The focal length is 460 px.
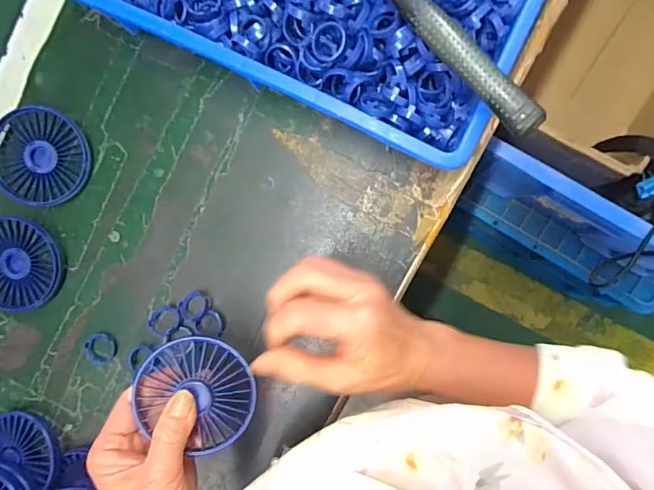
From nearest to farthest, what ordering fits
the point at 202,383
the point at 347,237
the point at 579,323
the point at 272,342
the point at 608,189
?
the point at 272,342, the point at 202,383, the point at 347,237, the point at 608,189, the point at 579,323

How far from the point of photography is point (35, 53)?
1.503 feet

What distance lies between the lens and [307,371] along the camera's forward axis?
30.4 centimetres

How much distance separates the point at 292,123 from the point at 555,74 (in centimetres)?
53.5

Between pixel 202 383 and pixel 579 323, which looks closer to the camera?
pixel 202 383

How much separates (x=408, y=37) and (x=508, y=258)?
776mm

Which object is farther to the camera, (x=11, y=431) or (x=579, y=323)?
(x=579, y=323)

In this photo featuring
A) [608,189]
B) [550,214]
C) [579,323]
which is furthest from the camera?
[579,323]

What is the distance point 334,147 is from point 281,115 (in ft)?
0.182

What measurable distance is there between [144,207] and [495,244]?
31.21 inches

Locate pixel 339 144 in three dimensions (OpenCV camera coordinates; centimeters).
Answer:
(1.2, -8.8, 41.4)

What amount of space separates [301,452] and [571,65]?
28.74 inches

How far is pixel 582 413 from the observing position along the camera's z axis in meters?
0.312

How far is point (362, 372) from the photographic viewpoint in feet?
0.997

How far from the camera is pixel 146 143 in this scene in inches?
17.20

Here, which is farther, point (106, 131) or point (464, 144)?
point (106, 131)

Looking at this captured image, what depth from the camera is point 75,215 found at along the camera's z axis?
44.9cm

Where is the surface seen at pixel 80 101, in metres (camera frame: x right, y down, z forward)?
(-0.226, -0.131, 0.445)

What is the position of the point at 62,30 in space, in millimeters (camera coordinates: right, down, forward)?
(-243, -197, 450)

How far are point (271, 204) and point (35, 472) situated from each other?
33.4cm

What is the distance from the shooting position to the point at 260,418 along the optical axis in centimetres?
42.6

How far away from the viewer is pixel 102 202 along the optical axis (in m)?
0.447

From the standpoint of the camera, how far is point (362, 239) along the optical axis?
412mm
